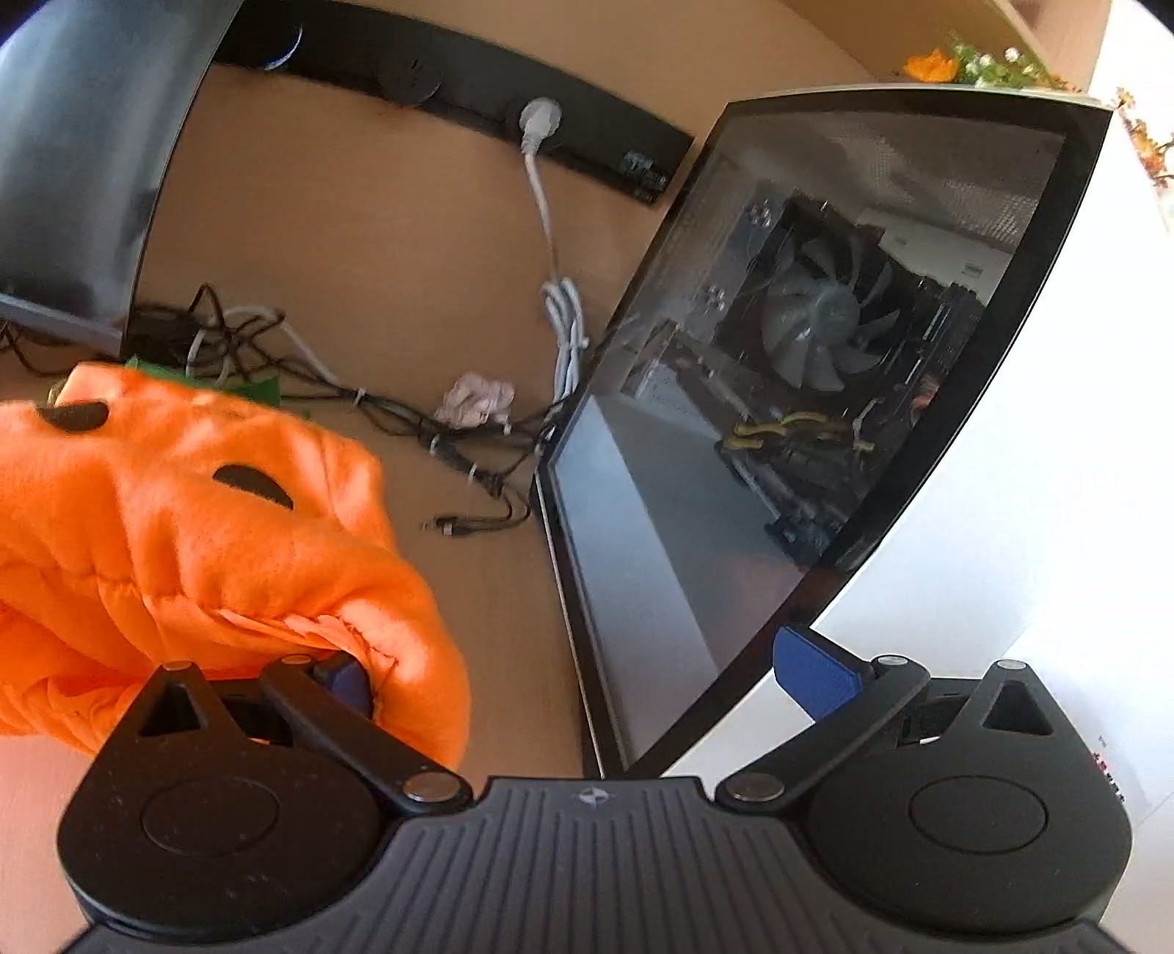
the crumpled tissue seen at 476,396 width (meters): 0.07
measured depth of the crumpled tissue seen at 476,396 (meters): 0.52
